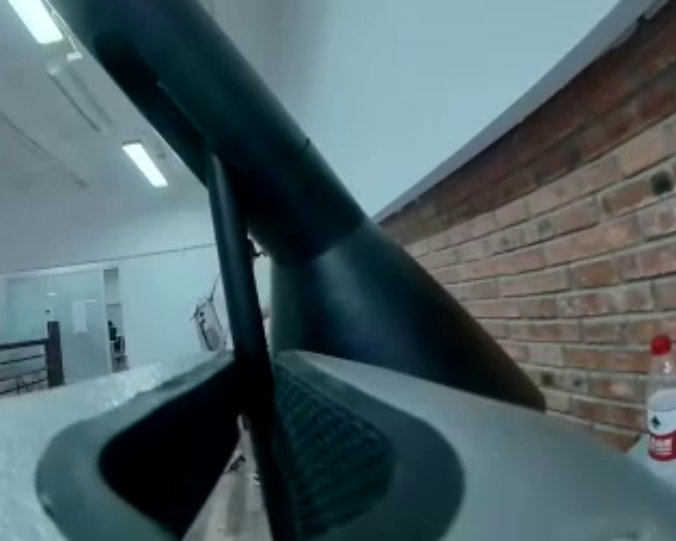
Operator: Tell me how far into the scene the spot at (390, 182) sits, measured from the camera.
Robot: Depth: 1.07 m.
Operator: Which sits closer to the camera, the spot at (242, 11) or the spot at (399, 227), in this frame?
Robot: The nearer one is the spot at (399, 227).
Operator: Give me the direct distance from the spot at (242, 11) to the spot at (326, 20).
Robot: ~1.04 m
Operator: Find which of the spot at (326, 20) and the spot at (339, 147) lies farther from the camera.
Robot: I'd go with the spot at (339, 147).
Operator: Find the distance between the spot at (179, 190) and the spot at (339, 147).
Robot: Somewhere around 3.87 m.
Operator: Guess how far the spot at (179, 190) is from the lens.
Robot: Looks like 4.40 m.
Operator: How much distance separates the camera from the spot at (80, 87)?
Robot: Close to 1.47 m.
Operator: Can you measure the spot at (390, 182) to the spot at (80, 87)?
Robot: The distance is about 2.10 m.
